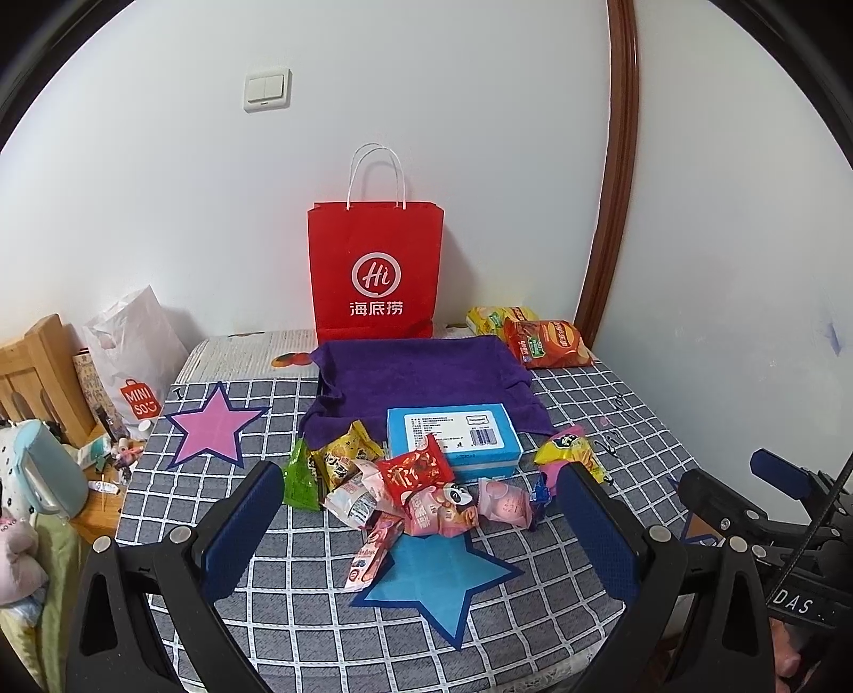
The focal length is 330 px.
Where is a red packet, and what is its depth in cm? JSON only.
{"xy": [419, 472], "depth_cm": 33.8}
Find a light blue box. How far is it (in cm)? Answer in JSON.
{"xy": [453, 435], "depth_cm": 39.1}
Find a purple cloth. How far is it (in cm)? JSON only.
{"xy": [421, 378], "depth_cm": 57.1}
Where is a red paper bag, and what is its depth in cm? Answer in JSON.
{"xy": [373, 271], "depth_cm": 54.7}
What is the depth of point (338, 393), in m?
0.506
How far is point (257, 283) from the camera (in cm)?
61.5
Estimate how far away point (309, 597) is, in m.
0.254
